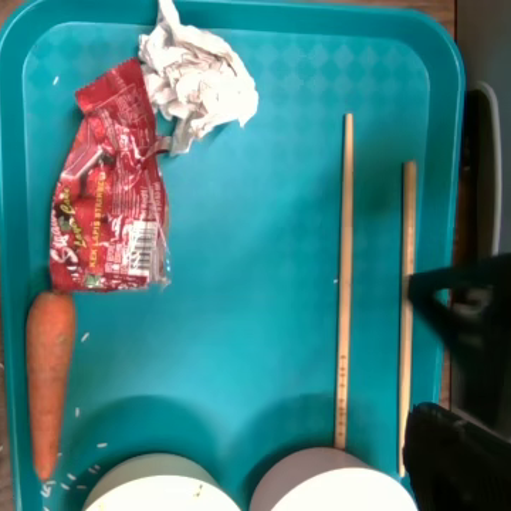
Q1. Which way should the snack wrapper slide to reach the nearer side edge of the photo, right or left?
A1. Left

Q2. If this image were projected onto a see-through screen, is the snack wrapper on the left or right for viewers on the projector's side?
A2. Left

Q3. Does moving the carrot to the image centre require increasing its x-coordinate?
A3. Yes

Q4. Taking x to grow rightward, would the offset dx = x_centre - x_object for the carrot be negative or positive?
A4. Positive

